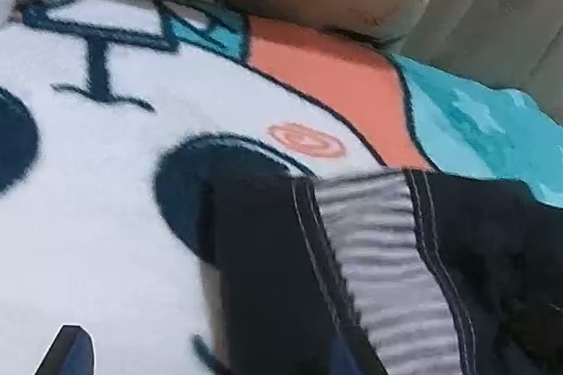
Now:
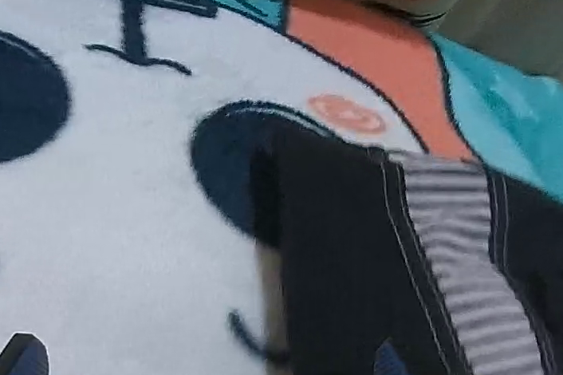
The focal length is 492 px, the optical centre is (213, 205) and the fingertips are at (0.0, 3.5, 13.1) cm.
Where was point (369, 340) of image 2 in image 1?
[307, 355]
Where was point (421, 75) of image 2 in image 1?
[382, 97]
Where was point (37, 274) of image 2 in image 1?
[10, 307]
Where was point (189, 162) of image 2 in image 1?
[152, 196]
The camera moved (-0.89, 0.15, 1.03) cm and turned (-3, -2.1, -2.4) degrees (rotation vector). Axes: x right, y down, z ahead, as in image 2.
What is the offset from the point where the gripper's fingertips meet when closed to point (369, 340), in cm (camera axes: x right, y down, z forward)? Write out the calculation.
Same point in image 1: (307, 355)
Lens distortion: too large to triangulate
Depth ≈ 14.0 cm
Right of the camera ≈ 4.7 cm
Down from the camera ≈ 4.1 cm
Offset = (right, down, depth) - fingertips = (4.7, 4.1, 14.0) - (0.0, 3.5, 13.1) = (4.7, 0.6, 0.9) cm
Would closing now pinch that exact spot? maybe
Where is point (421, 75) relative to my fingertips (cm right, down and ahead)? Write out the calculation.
Same point in image 1: (382, 97)
Lens distortion: too large to triangulate
Depth ≈ 31.7 cm
Right of the camera ≈ 14.7 cm
Down from the camera ≈ -9.2 cm
Offset = (right, down, depth) - fingertips = (14.7, -9.2, 31.7) - (0.0, 3.5, 13.1) = (14.7, -12.7, 18.6) cm
Would closing now pinch that exact spot? no
